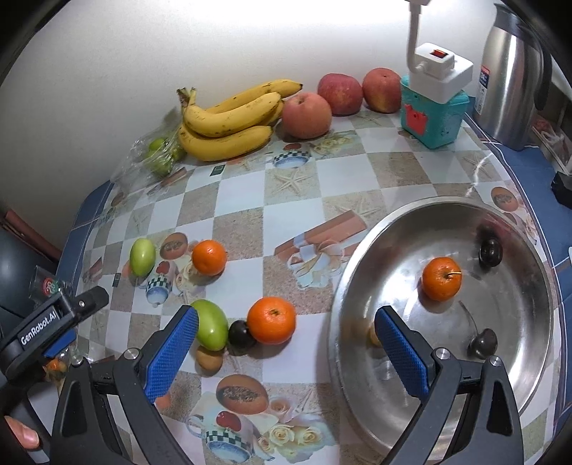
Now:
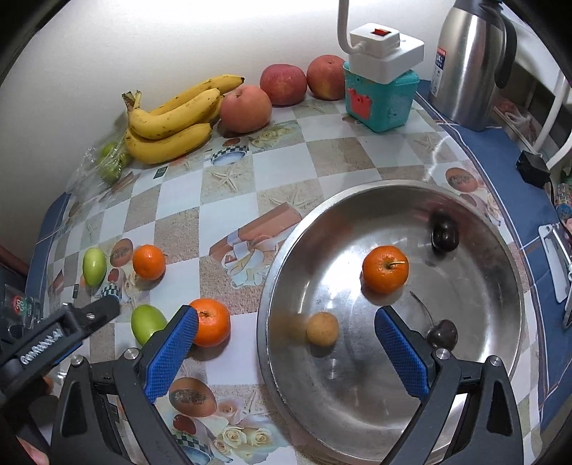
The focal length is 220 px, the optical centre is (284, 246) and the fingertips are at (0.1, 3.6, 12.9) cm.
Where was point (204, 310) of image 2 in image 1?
[274, 308]
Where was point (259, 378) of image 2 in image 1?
[318, 377]
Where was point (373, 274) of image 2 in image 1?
[432, 283]
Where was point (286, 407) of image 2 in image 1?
[347, 405]
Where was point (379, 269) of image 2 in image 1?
[438, 278]
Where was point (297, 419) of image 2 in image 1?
[355, 417]
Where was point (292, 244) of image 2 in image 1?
[365, 250]
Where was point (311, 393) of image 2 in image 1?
[367, 392]
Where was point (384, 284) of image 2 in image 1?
[441, 293]
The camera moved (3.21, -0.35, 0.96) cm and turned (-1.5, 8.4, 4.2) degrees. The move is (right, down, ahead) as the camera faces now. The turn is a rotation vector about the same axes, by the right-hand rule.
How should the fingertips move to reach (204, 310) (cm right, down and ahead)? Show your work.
In image 1: (274, 308)
Lens distortion: too large to triangulate
Depth ≈ 15.3 cm
Right of the camera ≈ -6.1 cm
Down from the camera ≈ 4.8 cm
From the fingertips = (right, down, depth) − fingertips = (-6.1, 4.8, 15.3) − (0.1, 3.6, 12.9) = (-6.2, 1.2, 2.4) cm
Would the fingertips close on that exact spot? no
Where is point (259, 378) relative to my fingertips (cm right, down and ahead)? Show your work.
In image 1: (318, 377)
Lens distortion: too large to triangulate
Depth ≈ 15.5 cm
Right of the camera ≈ -2.1 cm
Down from the camera ≈ 10.8 cm
From the fingertips = (right, down, depth) − fingertips = (-2.1, 10.8, 15.5) − (0.1, 3.6, 12.9) = (-2.2, 7.2, 2.6) cm
Would the fingertips close on that exact spot? no
